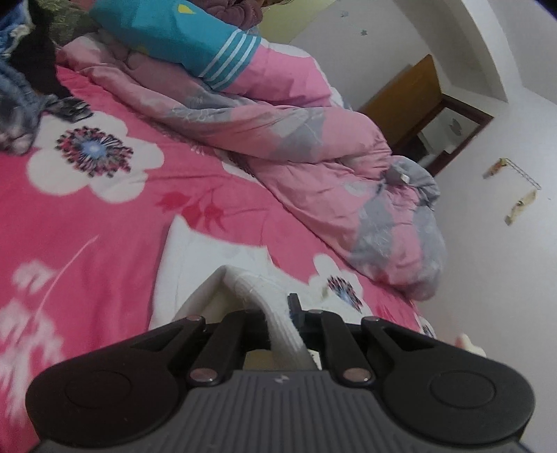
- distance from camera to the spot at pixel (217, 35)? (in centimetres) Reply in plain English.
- From the lens, the spot at pixel (217, 35) is about 41.9 centimetres away.
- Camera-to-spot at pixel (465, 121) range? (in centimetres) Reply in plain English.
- The distance between the camera and the spot at pixel (465, 121) comes out to 207.6 centimetres.
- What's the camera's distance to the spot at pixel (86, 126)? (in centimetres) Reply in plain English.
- The spot at pixel (86, 126) is at a depth of 31.4 centimetres.
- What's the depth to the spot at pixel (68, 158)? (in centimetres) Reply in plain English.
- The camera sees the spot at pixel (68, 158) at a depth of 25.8 centimetres.
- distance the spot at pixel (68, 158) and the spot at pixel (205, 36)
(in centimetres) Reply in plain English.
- The segment joining the spot at pixel (68, 158) and the spot at pixel (205, 36) has a length of 37.4 centimetres.
